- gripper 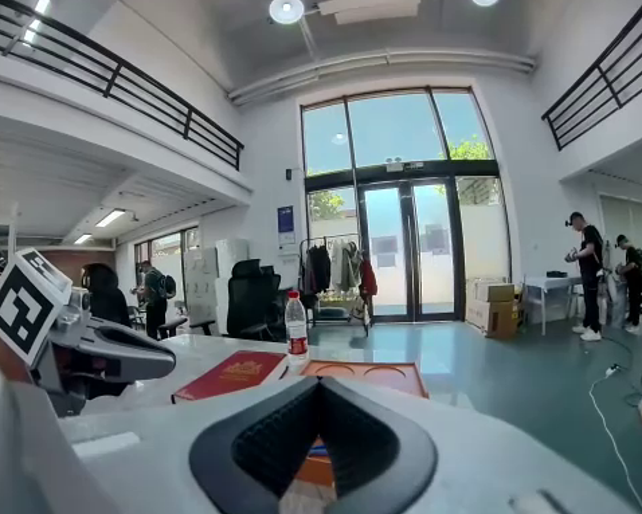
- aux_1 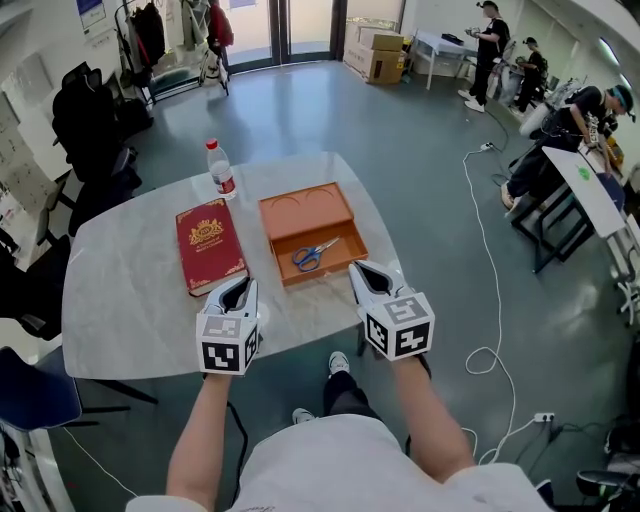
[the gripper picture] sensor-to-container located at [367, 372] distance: 0.37 metres
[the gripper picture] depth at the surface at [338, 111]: 3.66 metres
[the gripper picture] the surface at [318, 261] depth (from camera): 3.11 metres
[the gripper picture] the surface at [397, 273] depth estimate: 3.25 metres
